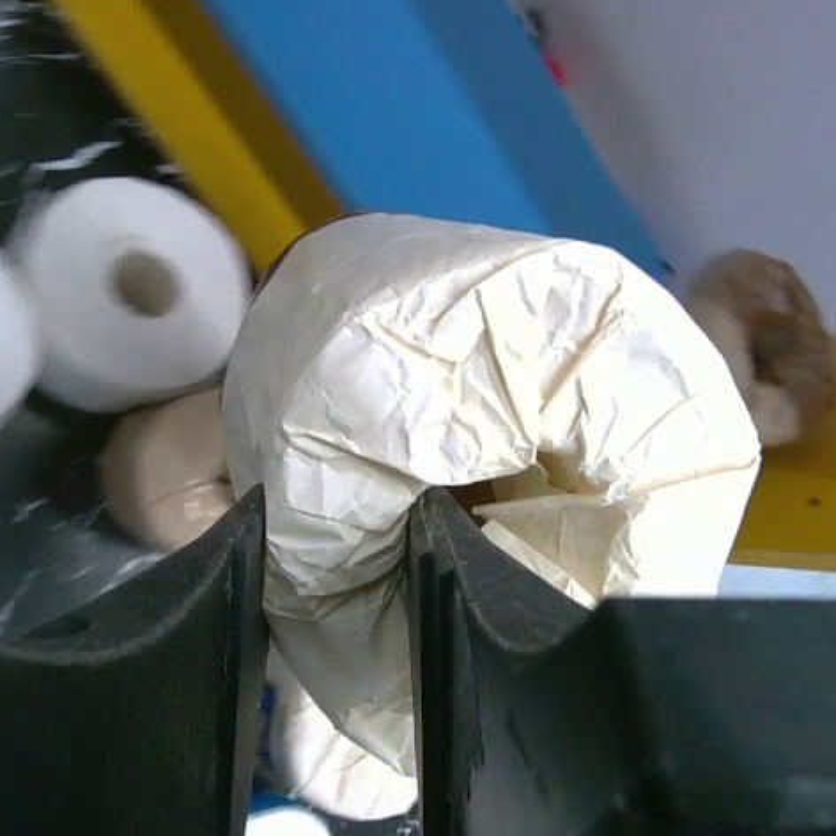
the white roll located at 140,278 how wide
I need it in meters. 0.108 meters.
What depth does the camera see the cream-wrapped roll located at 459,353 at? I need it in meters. 0.117 meters.
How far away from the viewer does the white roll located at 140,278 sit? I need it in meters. 0.362 meters.
